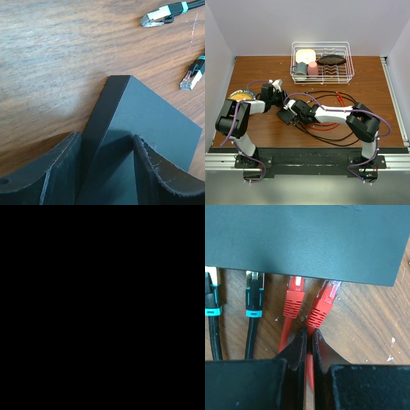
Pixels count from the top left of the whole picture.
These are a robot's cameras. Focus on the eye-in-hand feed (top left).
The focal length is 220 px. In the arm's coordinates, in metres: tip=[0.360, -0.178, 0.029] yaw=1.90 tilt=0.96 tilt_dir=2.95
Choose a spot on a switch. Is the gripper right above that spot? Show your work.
Switch: at (155, 123)
Going straight down, the gripper lands at: (107, 138)
Error right in the picture ≈ 0.038 m
Error up in the picture ≈ 0.008 m
Picture right, in the arm's axes = (cos(yaw), sin(yaw)) = (cos(1.90), sin(1.90)) = (-0.323, 0.946)
Picture up, in the arm's axes = (-sin(yaw), cos(yaw)) = (-0.946, -0.323)
Move = error right × picture right + error up × picture up = 0.038 × (-0.323, 0.946) + 0.008 × (-0.946, -0.323) = (-0.020, 0.033) m
Goal = tip + move = (0.360, -0.178) + (-0.020, 0.033) = (0.340, -0.145) m
Length of the move = √((-0.020)² + 0.033²) = 0.039 m
Lined up (within 0.02 m)? 0.039 ≥ 0.02, so no
